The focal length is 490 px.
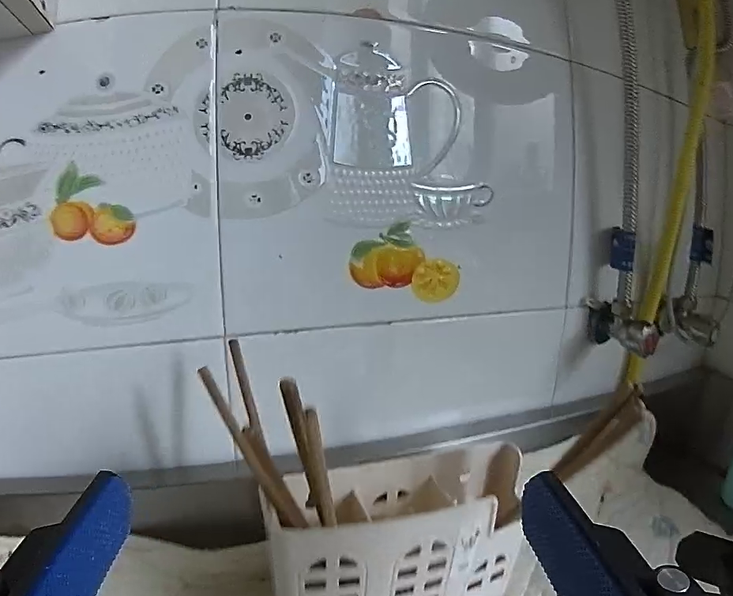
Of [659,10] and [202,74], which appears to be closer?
[202,74]

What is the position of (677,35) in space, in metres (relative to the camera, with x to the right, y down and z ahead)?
(0.404, -0.343, 0.465)

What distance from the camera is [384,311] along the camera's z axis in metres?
0.400

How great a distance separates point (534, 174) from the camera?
1.390ft

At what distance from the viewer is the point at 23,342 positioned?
0.300m

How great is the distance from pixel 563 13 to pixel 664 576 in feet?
1.640

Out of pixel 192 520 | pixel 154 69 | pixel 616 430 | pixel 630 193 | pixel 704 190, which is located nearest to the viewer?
pixel 616 430

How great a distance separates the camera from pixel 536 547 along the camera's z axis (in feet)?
0.324

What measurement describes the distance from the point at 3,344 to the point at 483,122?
1.414ft

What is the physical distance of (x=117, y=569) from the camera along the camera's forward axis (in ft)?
1.041

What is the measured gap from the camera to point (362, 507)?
12.45 inches

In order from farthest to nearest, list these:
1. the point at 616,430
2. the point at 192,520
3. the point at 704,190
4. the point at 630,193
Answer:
the point at 704,190 > the point at 630,193 > the point at 192,520 > the point at 616,430

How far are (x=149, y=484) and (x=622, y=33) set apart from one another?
0.584 metres

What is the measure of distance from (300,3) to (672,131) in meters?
0.450

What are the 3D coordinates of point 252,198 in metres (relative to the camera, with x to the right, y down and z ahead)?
(-0.082, -0.074, 0.344)

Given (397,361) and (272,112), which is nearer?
(272,112)

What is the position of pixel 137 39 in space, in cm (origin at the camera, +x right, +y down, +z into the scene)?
(-15.9, -19.0, 28.8)

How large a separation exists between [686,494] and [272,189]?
1.950 feet

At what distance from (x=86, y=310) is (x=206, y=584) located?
25.1 cm

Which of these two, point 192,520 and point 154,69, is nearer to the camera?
point 154,69

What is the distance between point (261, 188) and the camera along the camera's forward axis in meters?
0.345

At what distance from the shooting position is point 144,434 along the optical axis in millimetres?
349

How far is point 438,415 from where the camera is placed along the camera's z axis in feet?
1.450
